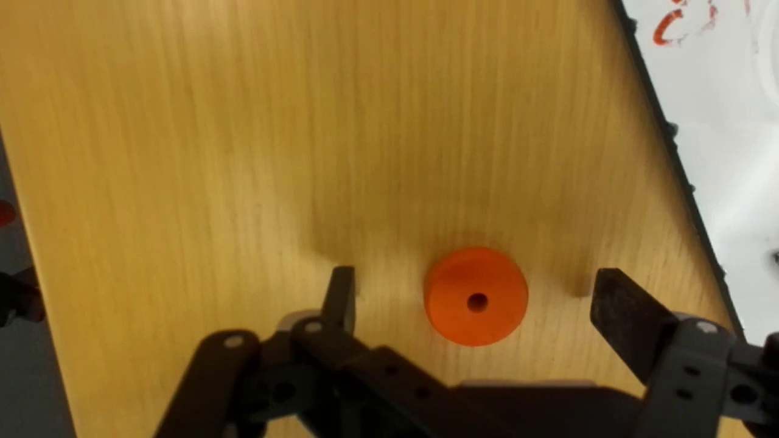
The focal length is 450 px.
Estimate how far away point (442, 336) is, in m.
0.17
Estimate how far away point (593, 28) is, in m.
0.14
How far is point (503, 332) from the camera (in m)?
0.16
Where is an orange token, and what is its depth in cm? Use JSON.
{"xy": [475, 281], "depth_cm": 15.6}
